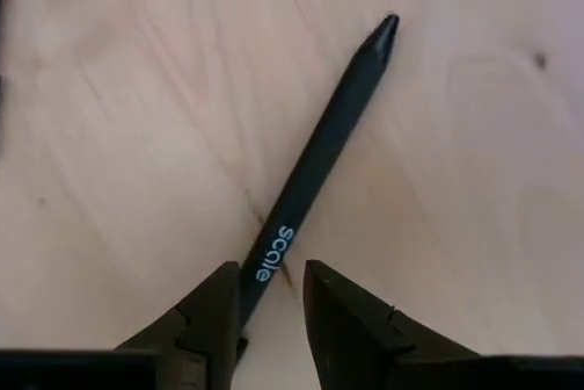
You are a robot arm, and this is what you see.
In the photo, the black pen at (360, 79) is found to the right of the gripper.
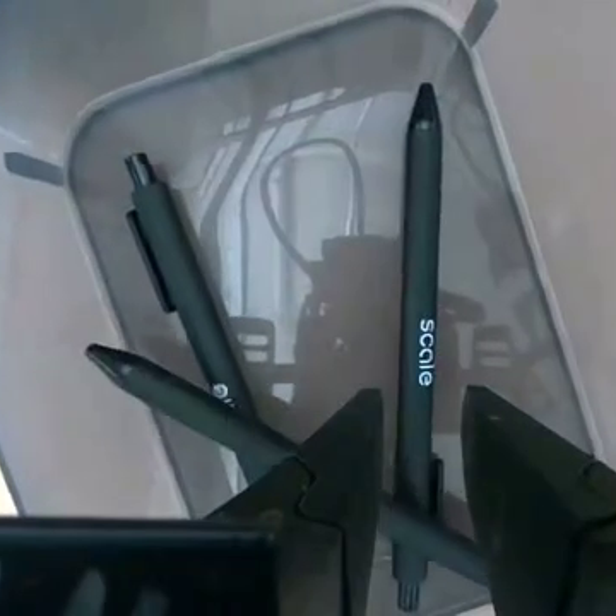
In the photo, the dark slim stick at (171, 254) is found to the left of the gripper.
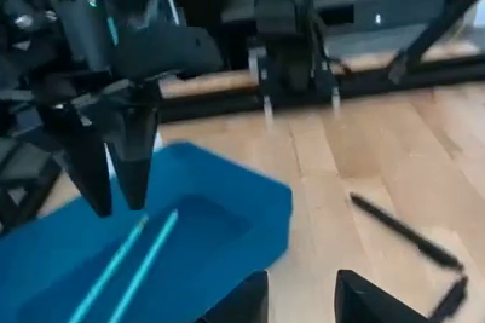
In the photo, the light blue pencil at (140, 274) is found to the left of the gripper.
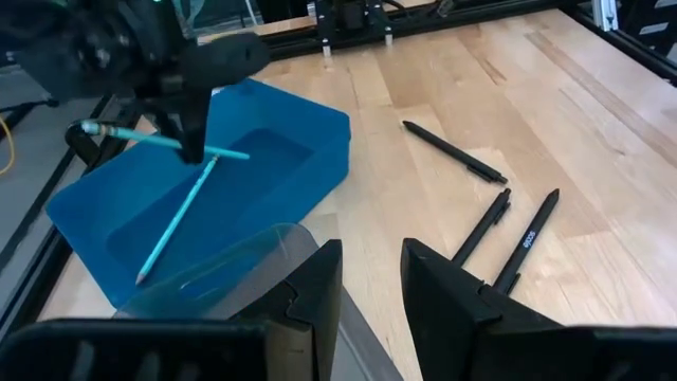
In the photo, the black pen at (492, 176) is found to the right of the gripper.
